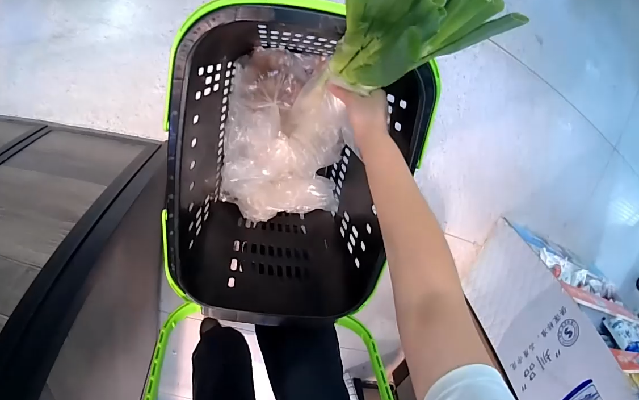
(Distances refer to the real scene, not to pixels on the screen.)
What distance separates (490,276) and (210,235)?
0.855 meters

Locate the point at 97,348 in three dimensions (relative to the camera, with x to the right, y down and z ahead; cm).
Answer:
(-36.3, 23.2, 44.9)

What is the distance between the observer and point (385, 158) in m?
0.447

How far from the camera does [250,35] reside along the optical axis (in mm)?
668

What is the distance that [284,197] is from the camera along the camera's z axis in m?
0.742

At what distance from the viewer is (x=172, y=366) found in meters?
1.243

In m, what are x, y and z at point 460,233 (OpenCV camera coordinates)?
(0.461, 0.097, 1.072)

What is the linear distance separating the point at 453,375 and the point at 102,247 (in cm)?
50.7

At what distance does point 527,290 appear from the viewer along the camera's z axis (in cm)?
84.6

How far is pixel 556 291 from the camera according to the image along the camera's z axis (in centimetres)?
75.3

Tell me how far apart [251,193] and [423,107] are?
0.403m

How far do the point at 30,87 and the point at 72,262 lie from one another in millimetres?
712

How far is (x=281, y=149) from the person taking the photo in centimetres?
73.4

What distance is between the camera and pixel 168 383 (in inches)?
50.31

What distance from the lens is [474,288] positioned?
107.7cm

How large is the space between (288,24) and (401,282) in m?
0.352

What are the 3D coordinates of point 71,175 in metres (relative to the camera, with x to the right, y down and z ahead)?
(-0.478, -0.067, 0.556)
